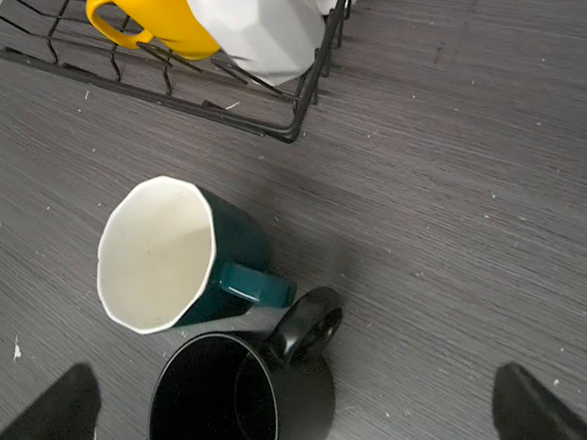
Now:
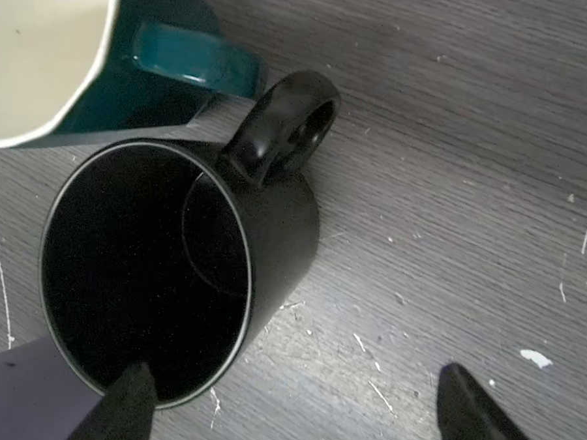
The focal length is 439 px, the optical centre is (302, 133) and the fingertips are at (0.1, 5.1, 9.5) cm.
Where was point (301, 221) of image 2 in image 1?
[320, 394]
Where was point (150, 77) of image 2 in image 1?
[226, 292]
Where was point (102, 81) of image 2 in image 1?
[201, 297]
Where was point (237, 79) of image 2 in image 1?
[276, 296]
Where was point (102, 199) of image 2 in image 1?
[188, 372]
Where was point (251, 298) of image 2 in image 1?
out of view
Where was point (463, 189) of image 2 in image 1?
[439, 376]
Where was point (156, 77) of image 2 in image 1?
[229, 293]
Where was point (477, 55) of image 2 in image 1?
[443, 274]
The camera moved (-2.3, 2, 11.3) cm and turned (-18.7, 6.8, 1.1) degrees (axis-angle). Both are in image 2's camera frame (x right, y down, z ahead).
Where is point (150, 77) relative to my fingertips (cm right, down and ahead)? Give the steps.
In image 1: (226, 292)
Lens distortion: small, but non-square pixels can throw off triangulation
Estimated depth ~ 15.1 cm
Right of the camera = (x - centre x) * depth / focal length = (150 - 302) * 15.1 / 439 = -5.2 cm
Down from the camera = (y - centre y) * depth / focal length = (77 - 133) * 15.1 / 439 = -1.9 cm
From the fingertips = (right, down, depth) - fingertips = (-5.2, -1.9, 15.1) - (0.1, 5.1, 9.5) = (-5.3, -7.0, 5.6) cm
Between the fingers? no
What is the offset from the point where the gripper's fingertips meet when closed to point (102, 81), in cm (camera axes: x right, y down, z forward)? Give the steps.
In image 1: (201, 297)
Lens distortion: small, but non-square pixels can throw off triangulation
Estimated depth ~ 13.3 cm
Right of the camera = (x - centre x) * depth / focal length = (102 - 302) * 13.3 / 439 = -6.1 cm
Down from the camera = (y - centre y) * depth / focal length = (81 - 133) * 13.3 / 439 = -1.6 cm
From the fingertips = (right, down, depth) - fingertips = (-6.1, -1.6, 13.3) - (0.1, 5.1, 9.5) = (-6.2, -6.7, 3.8) cm
Between the fingers? no
